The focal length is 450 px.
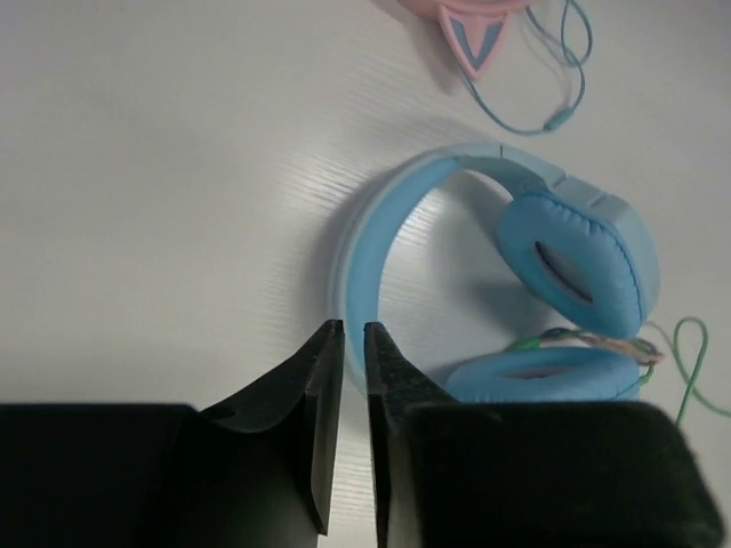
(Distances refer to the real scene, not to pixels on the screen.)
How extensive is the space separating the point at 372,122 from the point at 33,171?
0.193m

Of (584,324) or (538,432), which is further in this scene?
(584,324)

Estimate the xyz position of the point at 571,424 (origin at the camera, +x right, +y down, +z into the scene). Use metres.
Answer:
(0.015, 0.011, 0.033)

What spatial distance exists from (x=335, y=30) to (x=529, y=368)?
9.73 inches

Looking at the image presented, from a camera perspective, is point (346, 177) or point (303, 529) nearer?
point (303, 529)

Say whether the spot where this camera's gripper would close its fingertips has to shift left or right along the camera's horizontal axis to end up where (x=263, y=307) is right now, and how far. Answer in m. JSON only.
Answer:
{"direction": "left", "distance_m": 0.058}

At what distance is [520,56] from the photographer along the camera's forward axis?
330 millimetres

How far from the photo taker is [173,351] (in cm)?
25.4

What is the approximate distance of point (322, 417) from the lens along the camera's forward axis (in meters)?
0.115

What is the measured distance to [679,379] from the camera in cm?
39.6

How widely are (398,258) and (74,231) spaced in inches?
7.40

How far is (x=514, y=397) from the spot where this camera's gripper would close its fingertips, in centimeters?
13.5

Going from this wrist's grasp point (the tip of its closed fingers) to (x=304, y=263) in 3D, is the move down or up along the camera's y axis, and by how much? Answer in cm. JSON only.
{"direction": "up", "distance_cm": 2.7}

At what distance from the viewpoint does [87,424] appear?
33 mm

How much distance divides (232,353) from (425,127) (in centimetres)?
19.5

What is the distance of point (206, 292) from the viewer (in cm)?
25.9

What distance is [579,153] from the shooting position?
35.2 cm

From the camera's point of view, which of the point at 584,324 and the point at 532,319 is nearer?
the point at 584,324

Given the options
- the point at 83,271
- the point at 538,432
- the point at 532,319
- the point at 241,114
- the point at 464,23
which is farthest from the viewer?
the point at 532,319

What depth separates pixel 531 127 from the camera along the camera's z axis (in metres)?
0.336

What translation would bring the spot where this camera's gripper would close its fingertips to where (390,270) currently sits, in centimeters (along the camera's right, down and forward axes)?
(2.0, -2.3, 14.9)

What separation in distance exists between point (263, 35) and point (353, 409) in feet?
0.783

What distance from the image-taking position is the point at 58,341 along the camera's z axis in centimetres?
23.5

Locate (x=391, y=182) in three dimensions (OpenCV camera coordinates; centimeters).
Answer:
(1.3, -5.6, 25.6)

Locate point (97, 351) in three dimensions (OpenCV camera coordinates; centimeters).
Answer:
(-14.7, 3.8, 24.1)

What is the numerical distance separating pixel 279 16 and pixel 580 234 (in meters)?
0.220

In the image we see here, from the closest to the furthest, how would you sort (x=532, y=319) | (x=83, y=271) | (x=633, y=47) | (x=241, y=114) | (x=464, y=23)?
1. (x=83, y=271)
2. (x=241, y=114)
3. (x=464, y=23)
4. (x=532, y=319)
5. (x=633, y=47)
